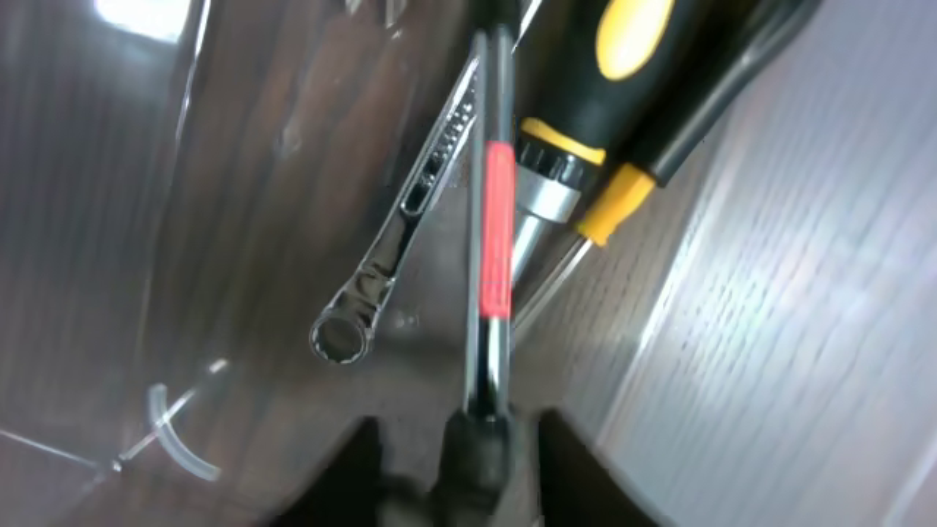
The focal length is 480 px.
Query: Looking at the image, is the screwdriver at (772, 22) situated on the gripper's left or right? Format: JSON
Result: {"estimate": "right"}
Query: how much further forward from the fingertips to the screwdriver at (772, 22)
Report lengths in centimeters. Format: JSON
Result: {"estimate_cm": 6.5}
